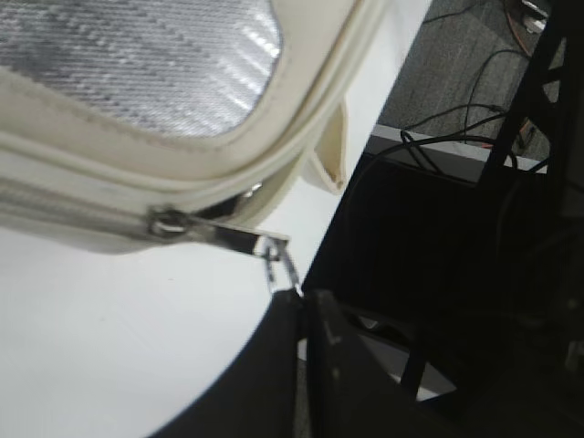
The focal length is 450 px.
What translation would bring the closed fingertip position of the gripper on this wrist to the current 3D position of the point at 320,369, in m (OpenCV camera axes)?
(0.003, -0.004, -0.035)

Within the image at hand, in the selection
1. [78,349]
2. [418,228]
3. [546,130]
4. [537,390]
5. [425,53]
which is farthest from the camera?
[425,53]

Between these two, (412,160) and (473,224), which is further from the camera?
(412,160)

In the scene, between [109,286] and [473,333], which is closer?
[109,286]

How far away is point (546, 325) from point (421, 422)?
31.9 cm

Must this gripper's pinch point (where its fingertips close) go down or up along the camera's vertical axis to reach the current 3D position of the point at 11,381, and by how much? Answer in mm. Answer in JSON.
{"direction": "down", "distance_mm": 50}

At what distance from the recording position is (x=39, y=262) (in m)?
0.220

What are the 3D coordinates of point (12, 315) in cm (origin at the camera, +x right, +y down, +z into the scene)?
(-13.4, 5.3, 21.6)

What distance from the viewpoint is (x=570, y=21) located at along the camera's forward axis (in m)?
0.361

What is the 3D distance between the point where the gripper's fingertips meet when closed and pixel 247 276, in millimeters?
147

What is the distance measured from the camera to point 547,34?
15.01 inches

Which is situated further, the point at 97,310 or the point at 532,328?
the point at 532,328

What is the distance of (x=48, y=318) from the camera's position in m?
0.223

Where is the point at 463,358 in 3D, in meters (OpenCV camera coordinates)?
(0.154, 0.139, 0.409)

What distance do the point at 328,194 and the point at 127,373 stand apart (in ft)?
0.500

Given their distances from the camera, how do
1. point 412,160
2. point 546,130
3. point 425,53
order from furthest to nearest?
point 425,53 > point 412,160 > point 546,130

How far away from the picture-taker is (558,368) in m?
0.322

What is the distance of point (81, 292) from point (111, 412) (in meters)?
0.066

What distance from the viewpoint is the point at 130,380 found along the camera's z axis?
0.786ft

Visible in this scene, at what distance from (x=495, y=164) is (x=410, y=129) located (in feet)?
2.149

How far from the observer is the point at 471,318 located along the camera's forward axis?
0.406 meters

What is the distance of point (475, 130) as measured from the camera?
1179 mm

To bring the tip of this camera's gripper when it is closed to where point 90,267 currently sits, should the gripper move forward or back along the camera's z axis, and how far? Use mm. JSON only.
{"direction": "forward", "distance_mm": 109}

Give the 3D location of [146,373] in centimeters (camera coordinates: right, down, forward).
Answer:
(-7.8, 9.1, 24.3)

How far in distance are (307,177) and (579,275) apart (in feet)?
0.666

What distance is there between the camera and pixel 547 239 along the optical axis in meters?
0.346
